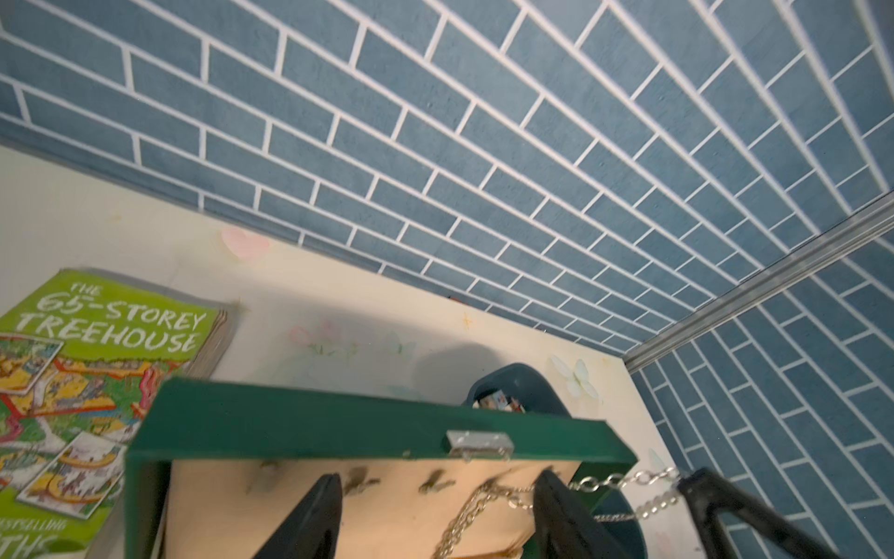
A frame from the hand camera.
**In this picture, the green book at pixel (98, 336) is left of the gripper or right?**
Left

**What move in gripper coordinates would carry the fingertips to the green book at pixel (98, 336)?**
Left: 25.9 cm; down: 4.3 cm; forward: 14.0 cm

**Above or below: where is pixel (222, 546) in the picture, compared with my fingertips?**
Below

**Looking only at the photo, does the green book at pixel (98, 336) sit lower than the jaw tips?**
No

